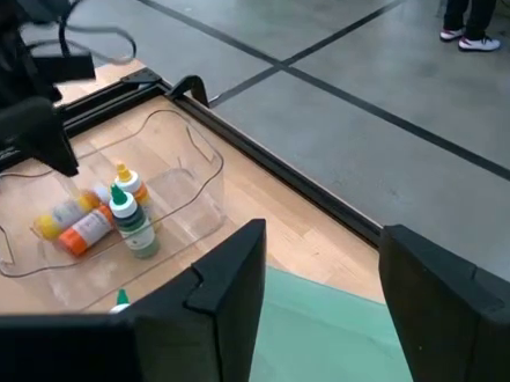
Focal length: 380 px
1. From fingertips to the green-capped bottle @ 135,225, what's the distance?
Roughly 15.2 in.
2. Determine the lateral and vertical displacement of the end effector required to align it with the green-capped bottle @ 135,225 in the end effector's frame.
Left by 7.6 in, down by 6.3 in.
